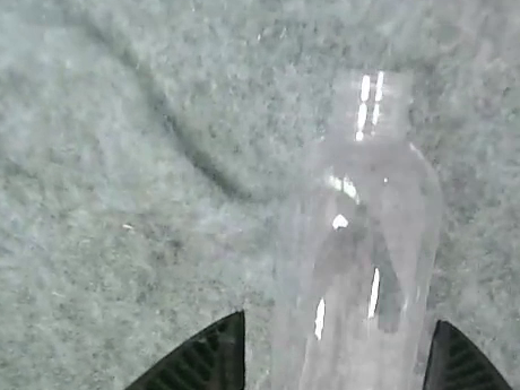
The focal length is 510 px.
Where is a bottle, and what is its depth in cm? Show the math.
Location: (361, 227)
Edge pixels: (277, 265), (428, 290)
Apparent span = √((428 - 277)² + (290 - 265)²) = 153 px
True span ≈ 5.2 cm
Distance from the camera = focal length · true span / apparent span = 510 · 5.2 / 153 = 17.3 cm
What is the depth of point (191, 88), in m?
0.148
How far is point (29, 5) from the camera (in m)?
0.140
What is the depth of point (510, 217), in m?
0.165
